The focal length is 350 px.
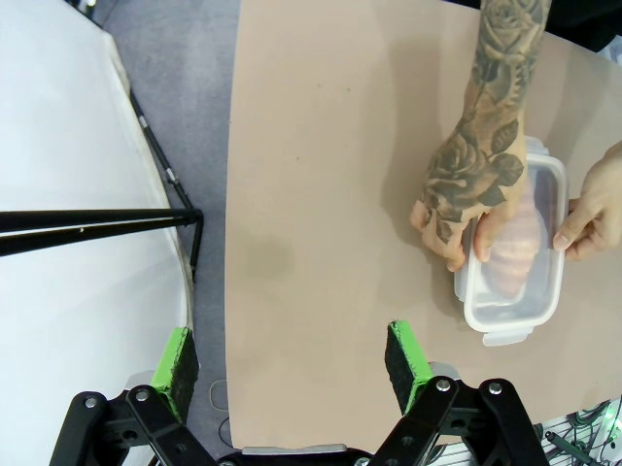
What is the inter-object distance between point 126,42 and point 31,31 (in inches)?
22.23

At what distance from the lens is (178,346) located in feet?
0.393

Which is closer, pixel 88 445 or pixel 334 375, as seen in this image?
pixel 88 445

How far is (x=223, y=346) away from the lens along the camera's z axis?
1.296m

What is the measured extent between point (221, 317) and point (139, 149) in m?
0.698

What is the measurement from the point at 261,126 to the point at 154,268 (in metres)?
0.828

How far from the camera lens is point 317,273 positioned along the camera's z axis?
388 mm

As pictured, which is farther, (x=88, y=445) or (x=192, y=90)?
(x=192, y=90)

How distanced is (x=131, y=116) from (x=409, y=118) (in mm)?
1146

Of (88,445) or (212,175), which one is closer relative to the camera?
(88,445)

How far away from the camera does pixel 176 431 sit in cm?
7.7

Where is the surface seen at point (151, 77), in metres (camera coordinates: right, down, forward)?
(-0.598, -0.642, 1.197)

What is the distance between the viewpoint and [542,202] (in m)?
0.332

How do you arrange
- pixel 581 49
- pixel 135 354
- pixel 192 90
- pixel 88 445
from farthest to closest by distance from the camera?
pixel 192 90 → pixel 135 354 → pixel 581 49 → pixel 88 445

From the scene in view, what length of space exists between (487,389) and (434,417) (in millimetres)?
23

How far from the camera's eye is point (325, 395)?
401 millimetres

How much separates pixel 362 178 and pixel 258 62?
0.581 ft

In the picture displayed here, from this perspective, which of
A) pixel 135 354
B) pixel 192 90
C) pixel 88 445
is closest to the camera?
pixel 88 445

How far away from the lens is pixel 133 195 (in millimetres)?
1048

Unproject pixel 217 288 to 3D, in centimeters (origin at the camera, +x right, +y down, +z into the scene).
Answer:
(-31.9, 17.8, 127.2)

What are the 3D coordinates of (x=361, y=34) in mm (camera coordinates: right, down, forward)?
(67, -241, 361)

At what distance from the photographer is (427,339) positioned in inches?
15.49

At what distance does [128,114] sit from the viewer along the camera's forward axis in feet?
3.797
